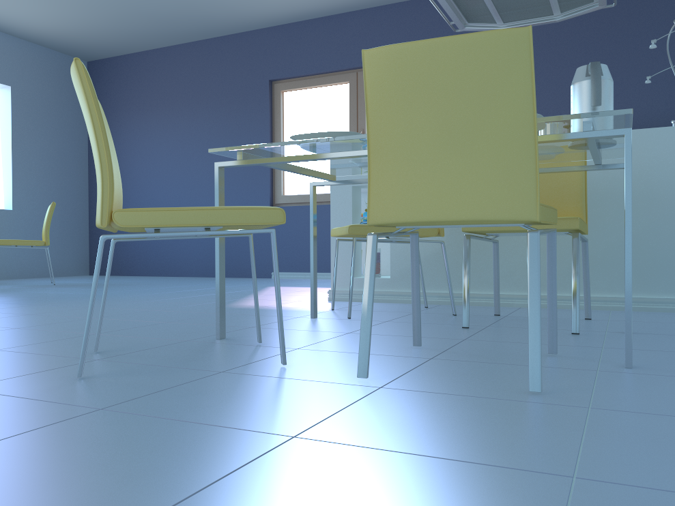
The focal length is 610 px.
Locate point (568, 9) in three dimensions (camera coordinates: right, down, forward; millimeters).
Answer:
(1257, -1322, 3292)

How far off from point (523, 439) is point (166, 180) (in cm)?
619

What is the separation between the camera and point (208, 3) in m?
5.44

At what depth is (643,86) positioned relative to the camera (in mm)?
4603

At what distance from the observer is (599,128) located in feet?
4.98

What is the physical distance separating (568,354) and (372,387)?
2.11 ft

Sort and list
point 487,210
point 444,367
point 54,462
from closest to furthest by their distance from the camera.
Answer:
point 54,462 < point 487,210 < point 444,367

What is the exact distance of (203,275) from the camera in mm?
6395

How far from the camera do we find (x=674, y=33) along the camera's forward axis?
14.8 feet

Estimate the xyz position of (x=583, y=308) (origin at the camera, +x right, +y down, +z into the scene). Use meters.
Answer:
(1.11, 0.25, 2.74)

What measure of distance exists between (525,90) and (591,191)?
1.75 meters

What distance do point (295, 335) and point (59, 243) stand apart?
5.61 m

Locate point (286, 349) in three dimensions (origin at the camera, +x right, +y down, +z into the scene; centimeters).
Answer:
(-14, 27, 169)

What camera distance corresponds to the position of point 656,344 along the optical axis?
5.72 ft

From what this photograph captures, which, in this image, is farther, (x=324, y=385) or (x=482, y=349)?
(x=482, y=349)

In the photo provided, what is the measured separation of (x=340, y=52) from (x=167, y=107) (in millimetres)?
2094

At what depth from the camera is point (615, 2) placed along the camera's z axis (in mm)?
3234

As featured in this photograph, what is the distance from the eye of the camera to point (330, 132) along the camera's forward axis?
1.71 m

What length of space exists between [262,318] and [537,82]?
11.6 ft

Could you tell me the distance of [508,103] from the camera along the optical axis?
1.18 m

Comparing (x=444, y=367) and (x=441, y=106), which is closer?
(x=441, y=106)

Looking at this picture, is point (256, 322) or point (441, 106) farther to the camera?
point (256, 322)

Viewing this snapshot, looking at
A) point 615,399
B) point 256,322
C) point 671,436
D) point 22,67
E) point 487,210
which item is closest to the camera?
point 671,436
